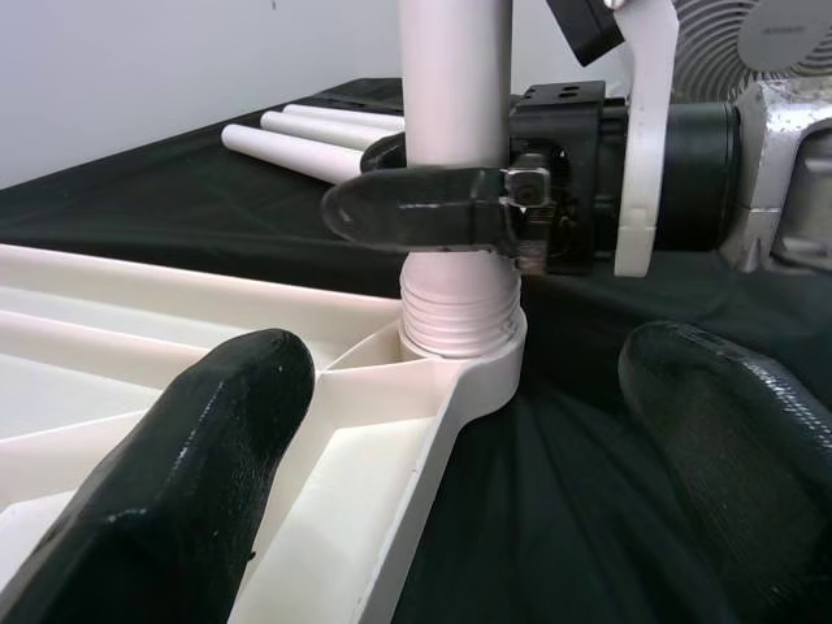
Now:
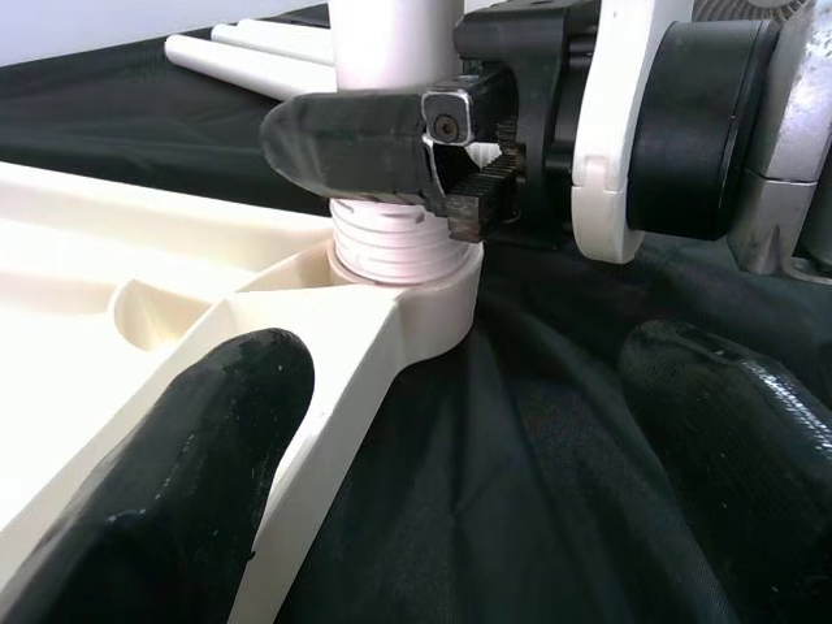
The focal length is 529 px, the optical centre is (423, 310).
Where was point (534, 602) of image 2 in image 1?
out of view
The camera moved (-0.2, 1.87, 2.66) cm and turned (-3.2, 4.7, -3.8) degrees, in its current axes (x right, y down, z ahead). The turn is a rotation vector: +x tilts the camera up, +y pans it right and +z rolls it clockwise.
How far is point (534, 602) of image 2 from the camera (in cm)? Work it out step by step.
Match in image 1: out of view, so can't triangulate
Estimated depth ≈ 13.9 cm
